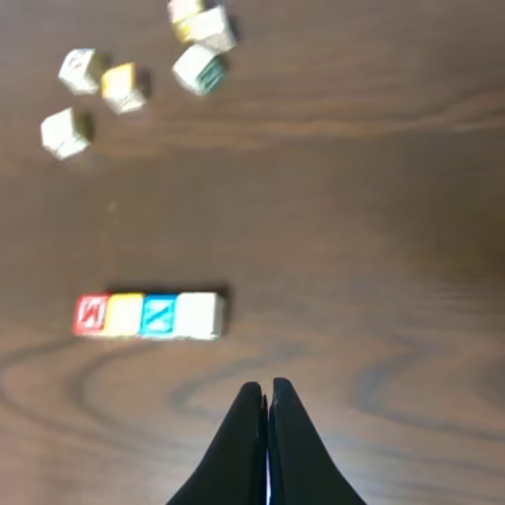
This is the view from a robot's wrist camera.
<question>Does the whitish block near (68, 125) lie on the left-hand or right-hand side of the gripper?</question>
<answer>left</answer>
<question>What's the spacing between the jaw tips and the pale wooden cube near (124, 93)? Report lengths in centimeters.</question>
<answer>41.9 centimeters</answer>
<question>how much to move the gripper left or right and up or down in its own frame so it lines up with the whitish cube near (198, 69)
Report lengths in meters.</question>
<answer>left: 0.058 meters and up: 0.049 meters</answer>
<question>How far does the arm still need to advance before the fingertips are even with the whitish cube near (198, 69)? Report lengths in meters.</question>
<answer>0.383 meters</answer>
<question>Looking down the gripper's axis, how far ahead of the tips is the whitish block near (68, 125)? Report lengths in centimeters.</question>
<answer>38.3 centimeters</answer>
